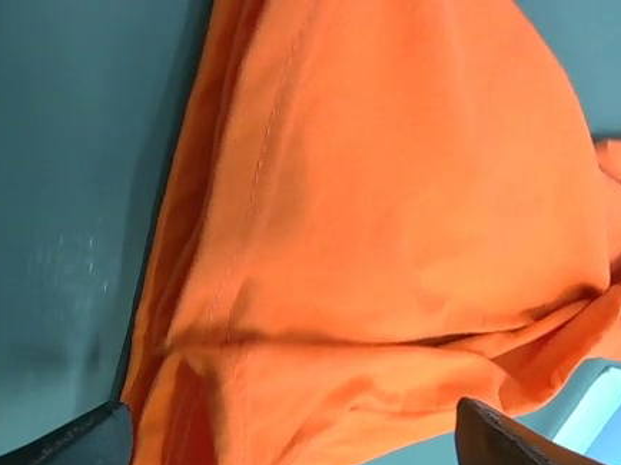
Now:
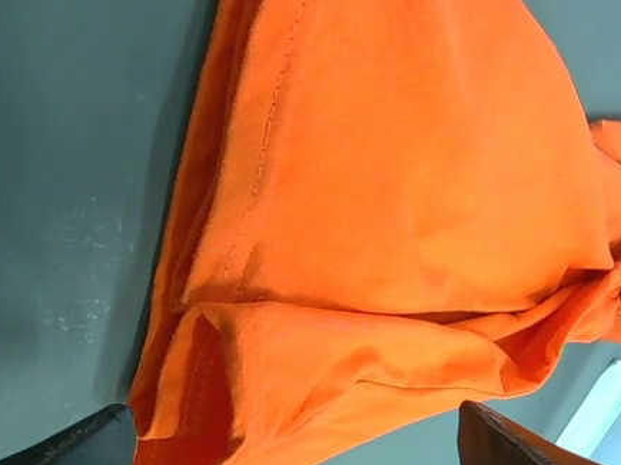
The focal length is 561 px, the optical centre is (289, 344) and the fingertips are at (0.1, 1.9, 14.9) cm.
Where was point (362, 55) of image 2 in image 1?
[362, 86]
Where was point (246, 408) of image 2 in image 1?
[231, 455]
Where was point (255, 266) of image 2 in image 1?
[243, 308]
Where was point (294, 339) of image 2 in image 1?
[283, 377]
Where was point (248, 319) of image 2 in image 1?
[234, 365]
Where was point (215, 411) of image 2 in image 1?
[198, 457]
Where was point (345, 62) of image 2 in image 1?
[343, 94]
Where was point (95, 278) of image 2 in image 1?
[63, 321]
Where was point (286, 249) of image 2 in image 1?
[277, 289]
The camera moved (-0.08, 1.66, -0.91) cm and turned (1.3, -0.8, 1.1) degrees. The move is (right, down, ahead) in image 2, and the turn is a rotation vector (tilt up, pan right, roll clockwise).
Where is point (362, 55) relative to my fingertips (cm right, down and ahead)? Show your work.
Same point in image 1: (362, 86)
Lens distortion: small
With the camera's turn undone = (362, 86) rotated by (-1.3, 0.8, -1.1) degrees = (364, 99)
Parallax in y = 99 - 55 = 44 px
Pixels from centre = 99 - 344 = -245 px
Depth = (focal length * move down - pixels from centre * move ahead) / parallax = (561 * 1.66 - (-245) * (-0.91)) / 44 = (931.26 - 222.95) / 44 = 708.31 / 44 = 16.1 cm
Right of the camera = (x - centre x) * depth / focal length = (362 - 289) * 16.1 / 561 = 2.1 cm
Down from the camera = (y - centre y) * depth / focal length = (55 - 344) * 16.1 / 561 = -8.3 cm
From the fingertips = (right, down, depth) - fingertips = (2.1, -8.3, 16.1) - (0.1, 1.9, 14.9) = (2.0, -10.2, 1.2) cm
If I closed now, would that point be between the fingertips? no
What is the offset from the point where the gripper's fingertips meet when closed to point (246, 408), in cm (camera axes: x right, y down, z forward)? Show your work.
Same point in image 1: (231, 455)
Lens distortion: small
With the camera's turn undone = (231, 455) rotated by (-1.3, 0.8, -1.1) degrees = (241, 469)
Parallax in y = 469 - 408 = 61 px
Pixels from centre = 469 - 344 = 125 px
Depth = (focal length * move down - pixels from centre * move ahead) / parallax = (561 * 1.66 - 125 * (-0.91)) / 61 = (931.26 - (-113.75)) / 61 = 1045.01 / 61 = 17.1 cm
Right of the camera = (x - centre x) * depth / focal length = (246 - 289) * 17.1 / 561 = -1.3 cm
Down from the camera = (y - centre y) * depth / focal length = (408 - 344) * 17.1 / 561 = 2.0 cm
From the fingertips = (right, down, depth) - fingertips = (-1.3, 2.0, 17.1) - (0.1, 1.9, 14.9) = (-1.4, 0.1, 2.2) cm
If I closed now, would that point be between the fingertips? maybe
